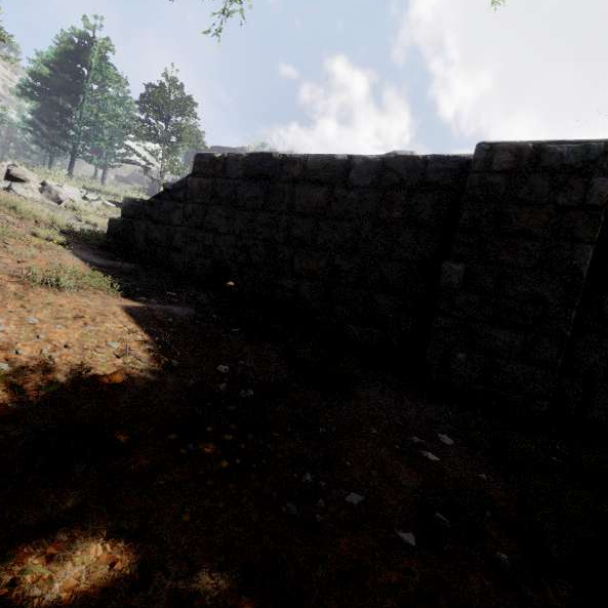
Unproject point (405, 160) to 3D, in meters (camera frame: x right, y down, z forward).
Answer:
(1.36, -1.93, 4.44)

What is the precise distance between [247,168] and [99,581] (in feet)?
17.9

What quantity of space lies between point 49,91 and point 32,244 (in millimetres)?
25860

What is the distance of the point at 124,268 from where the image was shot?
18.2 feet

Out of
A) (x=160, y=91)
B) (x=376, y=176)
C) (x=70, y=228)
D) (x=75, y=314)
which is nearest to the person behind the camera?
(x=75, y=314)

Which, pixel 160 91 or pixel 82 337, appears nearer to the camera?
pixel 82 337

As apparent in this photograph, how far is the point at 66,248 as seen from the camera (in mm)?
5330

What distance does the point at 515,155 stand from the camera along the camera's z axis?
359 centimetres

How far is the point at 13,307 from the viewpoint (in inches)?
110

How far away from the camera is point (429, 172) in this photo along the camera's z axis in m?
4.30

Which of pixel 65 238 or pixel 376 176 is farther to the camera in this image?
pixel 65 238

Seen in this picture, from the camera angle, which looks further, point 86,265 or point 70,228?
point 70,228

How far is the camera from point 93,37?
23251 millimetres

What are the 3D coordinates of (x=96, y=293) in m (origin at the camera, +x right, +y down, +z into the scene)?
(-2.50, -0.12, 3.96)

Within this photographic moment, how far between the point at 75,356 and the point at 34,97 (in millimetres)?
29113

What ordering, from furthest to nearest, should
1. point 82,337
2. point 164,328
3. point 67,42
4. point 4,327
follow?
point 67,42, point 164,328, point 82,337, point 4,327

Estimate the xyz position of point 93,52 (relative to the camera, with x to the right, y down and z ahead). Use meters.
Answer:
(-14.84, -17.71, 23.39)

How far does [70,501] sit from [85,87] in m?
30.9

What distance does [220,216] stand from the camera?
19.1 ft

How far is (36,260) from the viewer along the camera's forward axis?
418 cm

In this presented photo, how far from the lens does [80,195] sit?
12185 mm

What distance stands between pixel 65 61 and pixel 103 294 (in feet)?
93.3

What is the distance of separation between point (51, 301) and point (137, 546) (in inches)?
106
